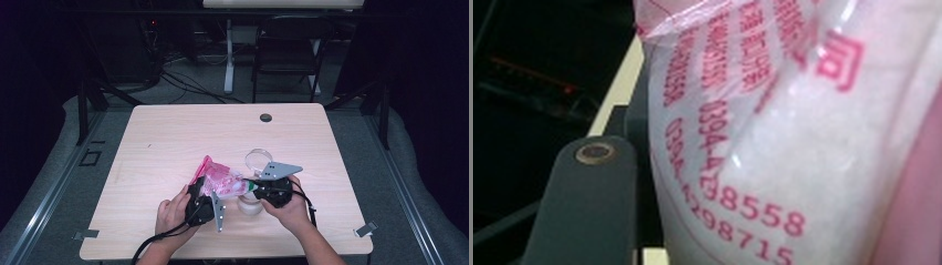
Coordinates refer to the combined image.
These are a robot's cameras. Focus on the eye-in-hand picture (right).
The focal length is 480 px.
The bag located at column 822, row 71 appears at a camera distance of 5.7 centimetres.
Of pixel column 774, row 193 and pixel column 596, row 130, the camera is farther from pixel column 596, row 130.
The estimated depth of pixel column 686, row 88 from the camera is 8.7 centimetres.
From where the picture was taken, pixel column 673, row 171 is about 7.8 centimetres away.
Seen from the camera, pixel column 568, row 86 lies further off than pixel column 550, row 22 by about 34.6 centimetres.
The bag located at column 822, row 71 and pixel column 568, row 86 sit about 201.9 centimetres from each other.
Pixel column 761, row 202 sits 6.4 centimetres from the camera.
